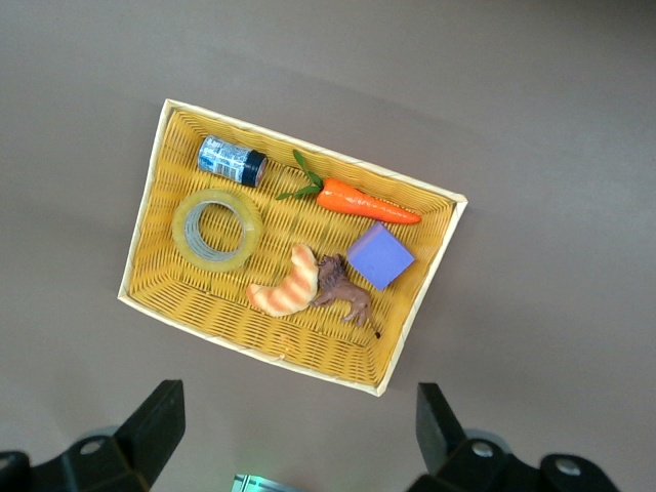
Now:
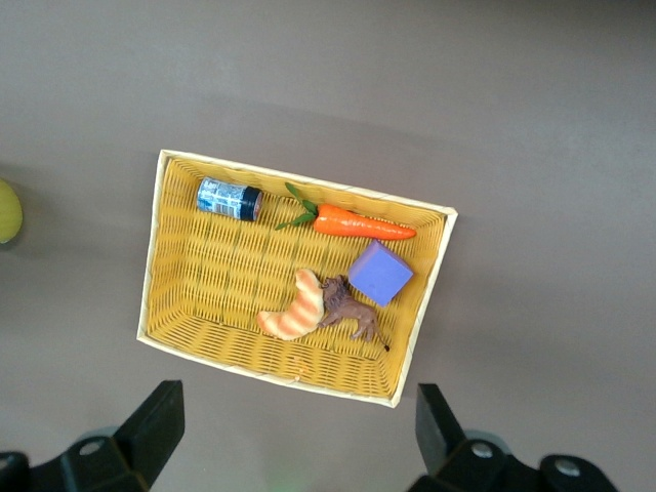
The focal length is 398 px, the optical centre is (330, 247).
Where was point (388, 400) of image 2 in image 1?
[374, 388]
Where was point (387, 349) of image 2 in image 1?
[378, 336]
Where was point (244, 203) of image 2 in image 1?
[247, 166]
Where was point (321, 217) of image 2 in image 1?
[326, 191]
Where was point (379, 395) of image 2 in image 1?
[365, 382]
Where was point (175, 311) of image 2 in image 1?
[161, 274]
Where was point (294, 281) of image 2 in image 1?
[290, 256]
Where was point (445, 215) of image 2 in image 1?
[454, 202]
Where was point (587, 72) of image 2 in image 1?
[613, 73]
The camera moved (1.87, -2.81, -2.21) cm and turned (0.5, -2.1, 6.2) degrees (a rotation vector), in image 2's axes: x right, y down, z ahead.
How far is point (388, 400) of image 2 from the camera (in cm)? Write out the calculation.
Match in image 1: (374, 388)
Lens distortion: small
Corrected for the turn = (374, 388) rotated by (-0.5, 2.1, -6.2) degrees = (404, 386)
Shift in x = 404 - 388 = 16 px
Pixels from centre = 404 - 330 = 74 px
Depth = (focal length * move right - pixels from centre * move ahead) / shift = (398 * 1.87 - 74 * (-2.21)) / 16 = (744.26 - (-163.54)) / 16 = 907.8 / 16 = 56.7 cm
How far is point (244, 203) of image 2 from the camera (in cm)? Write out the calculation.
Match in image 1: (247, 166)
Lens distortion: small
Corrected for the turn = (247, 166) rotated by (-0.5, 2.1, -6.2) degrees = (254, 179)
Shift in y = 179 - 203 = -24 px
Pixels from centre = 179 - 247 = -68 px
Depth = (focal length * move down - pixels from centre * move ahead) / shift = (398 * (-2.81) - (-68) * (-2.21)) / (-24) = (-1118.38 - 150.28) / (-24) = -1268.66 / (-24) = 52.9 cm
